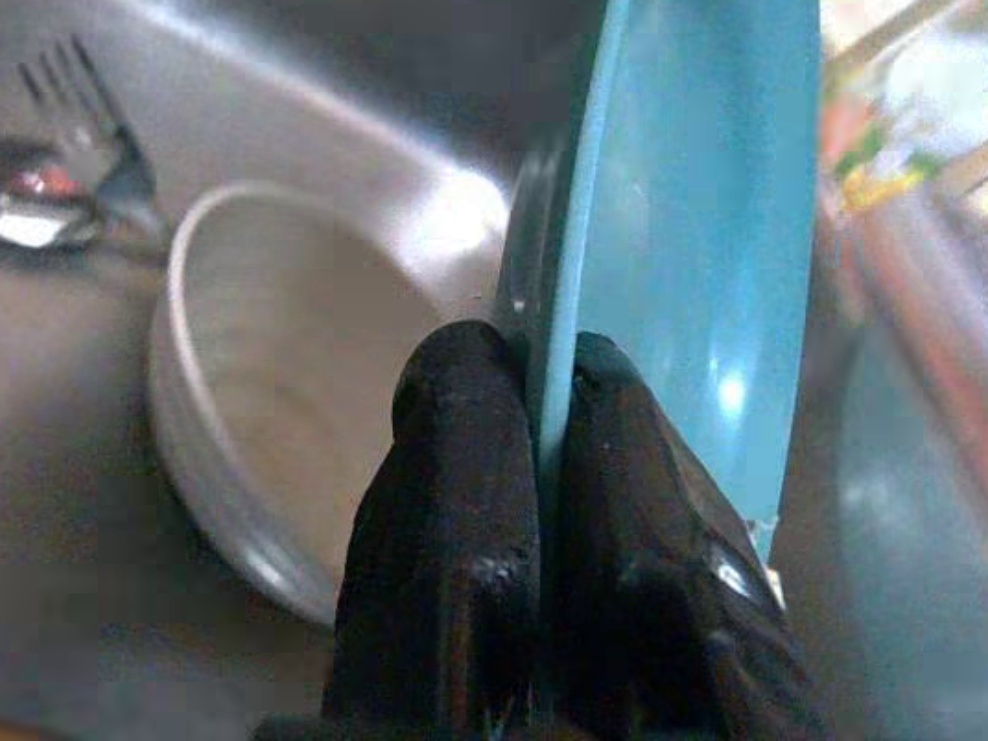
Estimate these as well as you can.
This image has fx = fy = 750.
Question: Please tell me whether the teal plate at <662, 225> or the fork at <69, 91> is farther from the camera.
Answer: The fork

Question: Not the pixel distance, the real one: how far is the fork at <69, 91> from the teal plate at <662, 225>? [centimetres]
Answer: 19.7 cm

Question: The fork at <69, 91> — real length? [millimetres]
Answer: 69 mm

